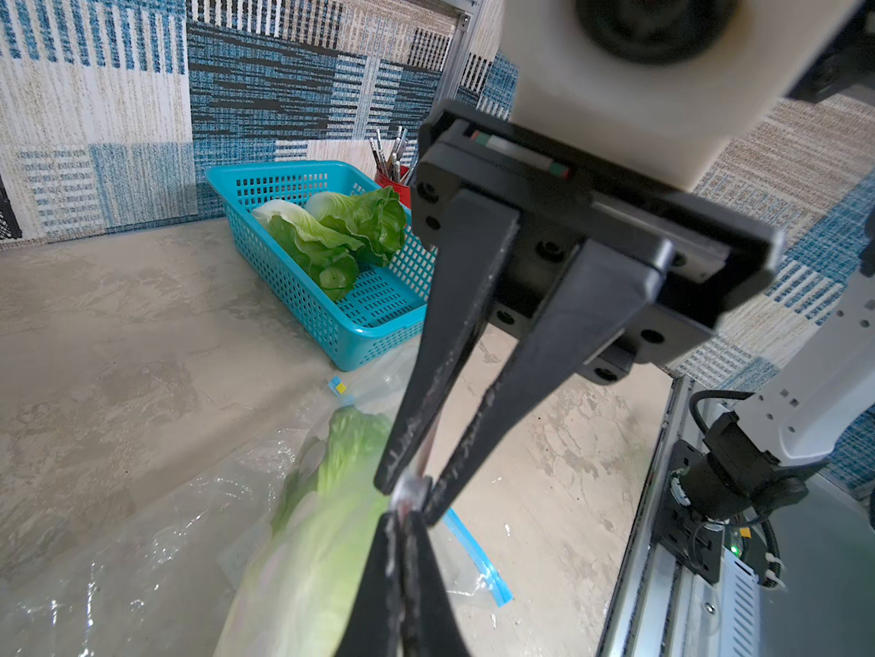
### is the blue basket located at (355,340) left of the jaws
Yes

### tcp to the blue basket located at (355,340) along the approach axis, how far
Answer in centimeters. Digits only.
28.4

